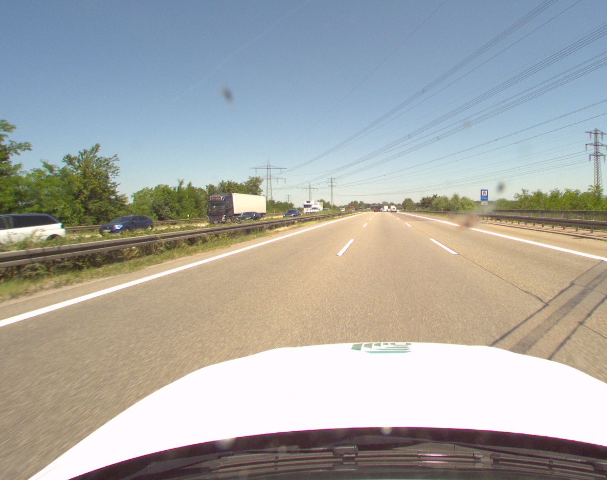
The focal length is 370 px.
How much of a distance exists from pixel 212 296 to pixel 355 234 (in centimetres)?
1400

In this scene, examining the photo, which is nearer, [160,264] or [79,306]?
[79,306]

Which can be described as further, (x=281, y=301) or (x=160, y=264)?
(x=160, y=264)

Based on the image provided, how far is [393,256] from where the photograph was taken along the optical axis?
11.0 metres

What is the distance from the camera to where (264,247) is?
50.8ft

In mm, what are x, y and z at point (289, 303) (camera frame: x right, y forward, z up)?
(-142, 6106, -973)

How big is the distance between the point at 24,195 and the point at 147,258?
29909mm

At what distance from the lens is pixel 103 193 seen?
1764 inches

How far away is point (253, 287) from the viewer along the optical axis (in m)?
7.56

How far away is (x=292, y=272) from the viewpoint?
9052 millimetres

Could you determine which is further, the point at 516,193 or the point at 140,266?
the point at 516,193

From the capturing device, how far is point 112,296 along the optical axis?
7578 millimetres

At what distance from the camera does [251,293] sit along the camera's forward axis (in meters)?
6.99

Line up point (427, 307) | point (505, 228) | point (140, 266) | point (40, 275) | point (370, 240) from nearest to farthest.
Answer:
point (427, 307) → point (40, 275) → point (140, 266) → point (370, 240) → point (505, 228)

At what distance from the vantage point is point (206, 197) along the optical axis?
75.6 m

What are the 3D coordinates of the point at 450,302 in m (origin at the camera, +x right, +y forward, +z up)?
(2.31, 5.51, -0.97)

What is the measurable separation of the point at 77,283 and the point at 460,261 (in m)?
9.01

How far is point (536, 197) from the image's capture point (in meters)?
29.0

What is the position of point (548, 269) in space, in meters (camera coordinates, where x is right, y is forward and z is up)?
(5.73, 7.79, -0.71)

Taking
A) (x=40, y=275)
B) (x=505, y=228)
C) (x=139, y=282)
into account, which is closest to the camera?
(x=139, y=282)

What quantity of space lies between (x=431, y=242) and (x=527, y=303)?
991 centimetres

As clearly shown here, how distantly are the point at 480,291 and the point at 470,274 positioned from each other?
68.4 inches

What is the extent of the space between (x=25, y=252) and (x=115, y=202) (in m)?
41.9
